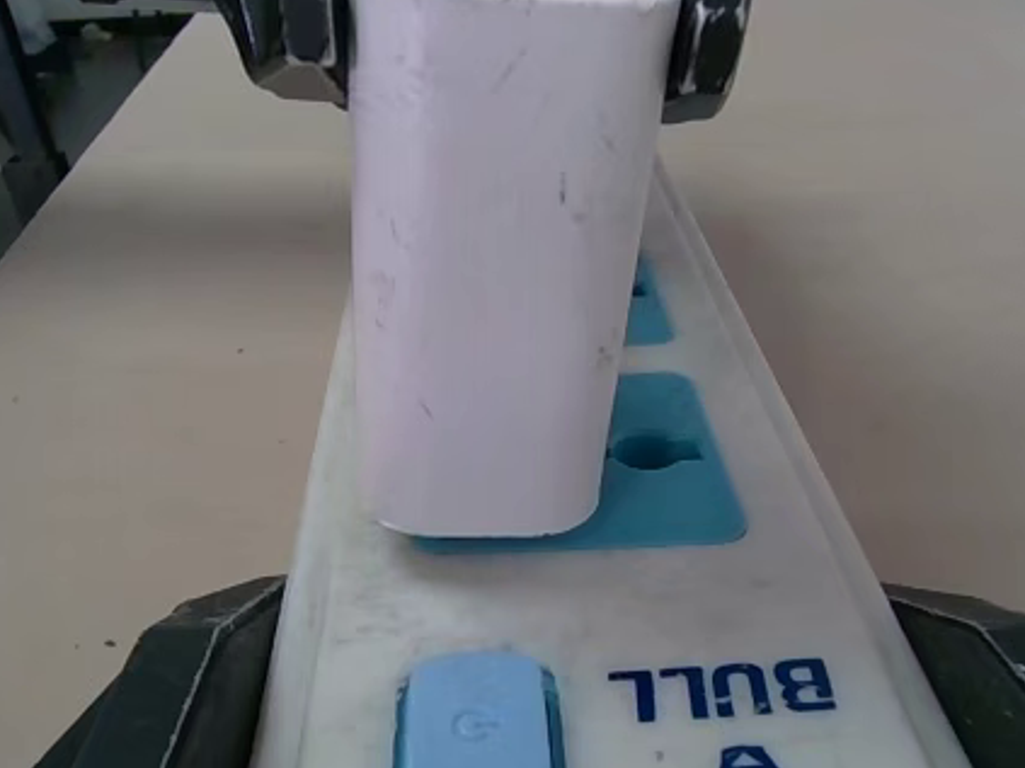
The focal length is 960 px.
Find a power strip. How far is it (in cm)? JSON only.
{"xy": [638, 742], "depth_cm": 7.5}
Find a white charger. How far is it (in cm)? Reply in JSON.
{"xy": [507, 231], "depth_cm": 7.3}
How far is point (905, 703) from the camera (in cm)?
7.6
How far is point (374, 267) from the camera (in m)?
0.074
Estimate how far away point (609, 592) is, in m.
0.086
